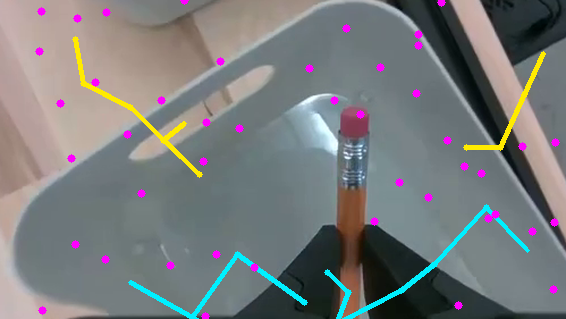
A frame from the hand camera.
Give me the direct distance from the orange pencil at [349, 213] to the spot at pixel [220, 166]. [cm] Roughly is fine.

10

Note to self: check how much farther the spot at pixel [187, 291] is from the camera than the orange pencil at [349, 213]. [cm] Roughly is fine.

9

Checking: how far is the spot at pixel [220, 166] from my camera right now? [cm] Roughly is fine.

19

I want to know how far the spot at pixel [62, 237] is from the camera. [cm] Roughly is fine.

13

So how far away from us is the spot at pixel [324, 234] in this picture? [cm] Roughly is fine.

10

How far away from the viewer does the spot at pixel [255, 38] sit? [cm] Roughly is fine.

19

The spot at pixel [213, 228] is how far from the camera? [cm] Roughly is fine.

19

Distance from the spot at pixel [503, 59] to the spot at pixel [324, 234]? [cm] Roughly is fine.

15

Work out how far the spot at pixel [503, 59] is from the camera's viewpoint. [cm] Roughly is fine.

18

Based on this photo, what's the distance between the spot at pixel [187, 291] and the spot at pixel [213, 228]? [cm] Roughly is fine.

3

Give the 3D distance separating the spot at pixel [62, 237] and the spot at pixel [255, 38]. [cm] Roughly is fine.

13

